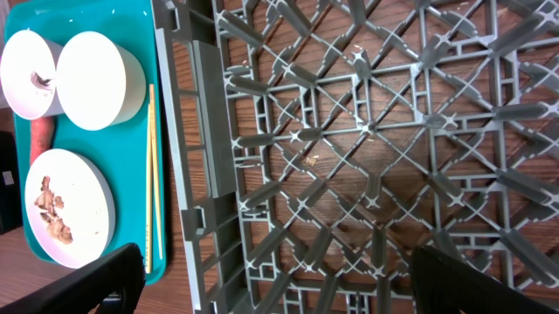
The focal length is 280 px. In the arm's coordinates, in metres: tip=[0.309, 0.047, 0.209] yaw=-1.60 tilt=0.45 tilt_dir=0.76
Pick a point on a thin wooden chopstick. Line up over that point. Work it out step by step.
Thin wooden chopstick: at (152, 91)
Spot straight below the gripper: (345, 167)
Gap right in the picture: about -0.248 m
Gap up in the picture: about 0.086 m
Picture right, in the arm's axes = (cos(yaw), sin(yaw)) = (cos(-1.60), sin(-1.60)) = (-0.029, -1.000)
Picture up, in the arm's axes = (-sin(yaw), cos(yaw)) = (1.000, -0.029)
Move = gap right * picture right + gap up * picture up = -0.248 * (-0.029, -1.000) + 0.086 * (1.000, -0.029) = (0.093, 0.246) m
Goal = tip + move = (0.309, 0.047) + (0.093, 0.246) = (0.402, 0.293) m
Length of the move = sqrt(0.093^2 + 0.246^2) = 0.263 m
Already lined up (within 0.02 m)? 0.263 >= 0.02, so no
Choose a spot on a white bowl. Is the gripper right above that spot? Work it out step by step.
White bowl: at (100, 72)
Spot straight below the gripper: (345, 167)
Gap right in the picture: about -0.291 m
Gap up in the picture: about 0.106 m
Picture right, in the arm's axes = (cos(yaw), sin(yaw)) = (cos(-1.60), sin(-1.60)) = (-0.029, -1.000)
Picture up, in the arm's axes = (-sin(yaw), cos(yaw)) = (1.000, -0.029)
Move = gap right * picture right + gap up * picture up = -0.291 * (-0.029, -1.000) + 0.106 * (1.000, -0.029) = (0.114, 0.288) m
Goal = tip + move = (0.309, 0.047) + (0.114, 0.288) = (0.423, 0.335) m
Length of the move = sqrt(0.114^2 + 0.288^2) = 0.310 m
Lined up (within 0.02 m)? 0.310 >= 0.02, so no
